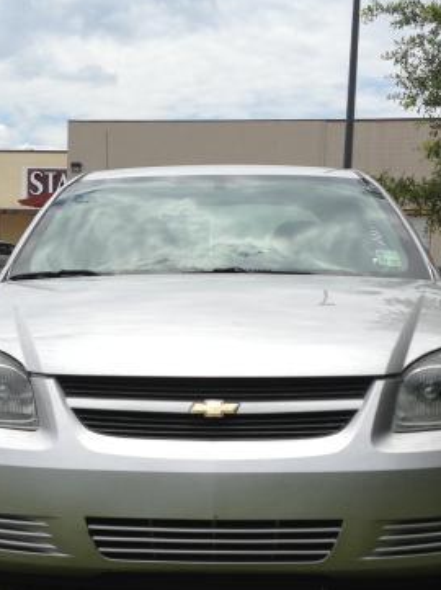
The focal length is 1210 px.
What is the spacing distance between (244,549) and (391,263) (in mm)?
1600

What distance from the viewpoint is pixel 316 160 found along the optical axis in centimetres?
4888

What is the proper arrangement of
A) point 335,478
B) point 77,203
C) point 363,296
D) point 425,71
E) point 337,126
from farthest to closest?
1. point 337,126
2. point 425,71
3. point 77,203
4. point 363,296
5. point 335,478

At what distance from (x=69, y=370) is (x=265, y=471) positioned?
2.06ft

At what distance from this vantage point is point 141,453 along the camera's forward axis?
3195mm

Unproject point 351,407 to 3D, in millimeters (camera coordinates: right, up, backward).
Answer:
(357, -306, -3288)

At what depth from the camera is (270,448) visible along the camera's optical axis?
320cm

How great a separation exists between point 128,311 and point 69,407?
1.47 ft

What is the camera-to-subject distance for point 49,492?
3.22 m

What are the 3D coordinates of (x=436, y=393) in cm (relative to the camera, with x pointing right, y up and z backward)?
(61, -28, -341)

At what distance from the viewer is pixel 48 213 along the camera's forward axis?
4.98 m

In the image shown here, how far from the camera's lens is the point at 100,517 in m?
3.19

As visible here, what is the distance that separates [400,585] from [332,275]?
49.7 inches

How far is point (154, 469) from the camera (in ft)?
10.4

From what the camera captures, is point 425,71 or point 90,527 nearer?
point 90,527

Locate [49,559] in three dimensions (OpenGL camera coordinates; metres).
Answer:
(-0.47, -0.73, -3.27)

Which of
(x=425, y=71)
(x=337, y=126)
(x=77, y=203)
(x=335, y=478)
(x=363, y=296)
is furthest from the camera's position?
(x=337, y=126)

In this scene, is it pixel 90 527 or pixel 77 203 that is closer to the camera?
pixel 90 527

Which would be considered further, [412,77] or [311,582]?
[412,77]

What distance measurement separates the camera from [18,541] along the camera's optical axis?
10.8 feet

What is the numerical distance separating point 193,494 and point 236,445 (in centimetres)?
18

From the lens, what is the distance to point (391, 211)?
4897 millimetres

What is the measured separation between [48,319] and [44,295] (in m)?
0.36
